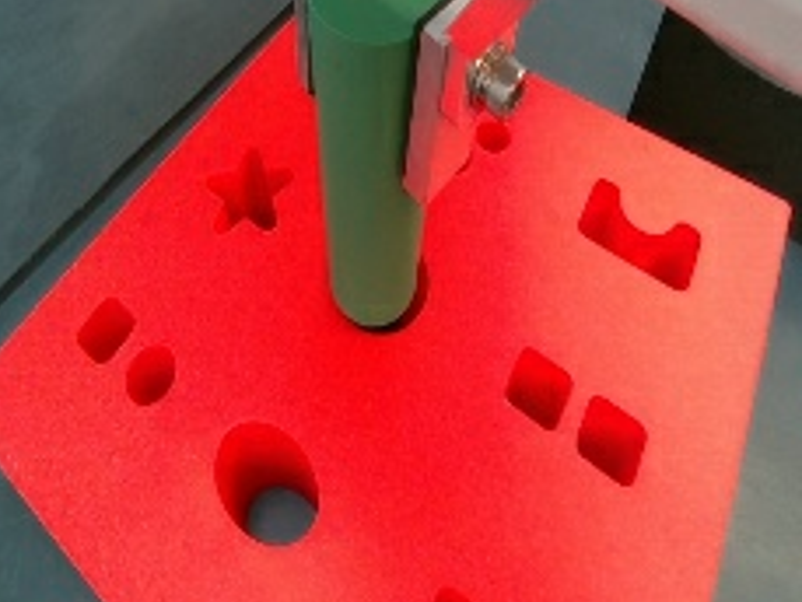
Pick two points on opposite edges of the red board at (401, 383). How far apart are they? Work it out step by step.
Physical span: about 24.9 cm
Edge pixels: (37, 308), (739, 454)
Span in pixels = sqrt((739 - 37)^2 + (454 - 308)^2) = 717 px
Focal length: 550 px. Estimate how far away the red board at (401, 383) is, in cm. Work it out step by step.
Depth = focal length * physical span / span in pixels = 550 * 24.9 / 717 = 19.1 cm
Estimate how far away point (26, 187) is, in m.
0.279
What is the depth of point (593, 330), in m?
0.194
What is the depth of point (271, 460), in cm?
20.3
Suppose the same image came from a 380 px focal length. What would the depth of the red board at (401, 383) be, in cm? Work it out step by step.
Depth = focal length * physical span / span in pixels = 380 * 24.9 / 717 = 13.2 cm
